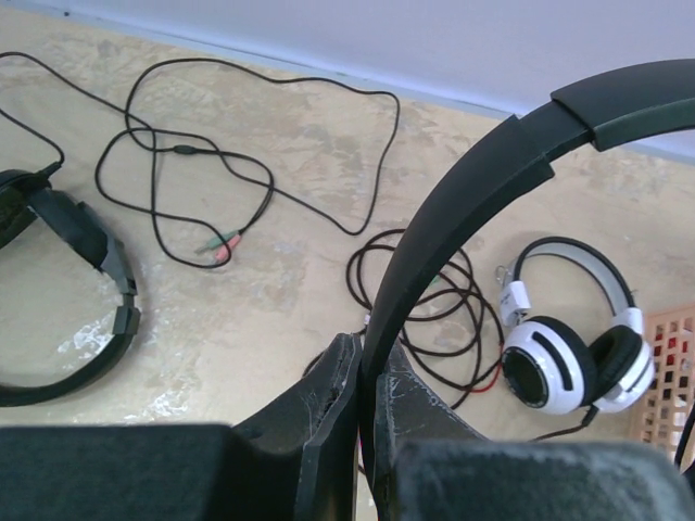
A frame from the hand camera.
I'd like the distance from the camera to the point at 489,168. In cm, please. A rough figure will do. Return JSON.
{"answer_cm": 8}
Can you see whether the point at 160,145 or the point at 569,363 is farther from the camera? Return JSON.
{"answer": "point at 160,145"}
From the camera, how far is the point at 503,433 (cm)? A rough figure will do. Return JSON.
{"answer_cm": 49}
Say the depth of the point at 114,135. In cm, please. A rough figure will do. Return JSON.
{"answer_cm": 51}
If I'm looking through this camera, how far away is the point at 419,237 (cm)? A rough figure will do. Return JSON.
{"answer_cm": 9}
